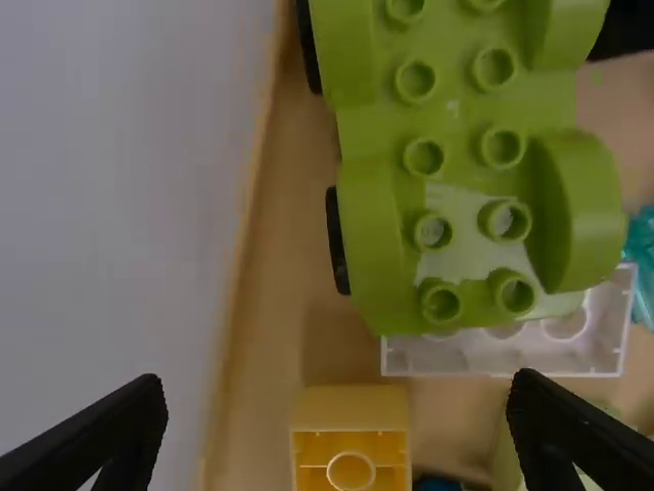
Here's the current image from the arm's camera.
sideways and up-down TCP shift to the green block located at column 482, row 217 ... Right by 3 cm, up by 4 cm
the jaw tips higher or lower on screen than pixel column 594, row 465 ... Higher
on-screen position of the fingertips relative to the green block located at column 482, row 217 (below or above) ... Below
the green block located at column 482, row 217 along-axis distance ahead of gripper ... 2 cm
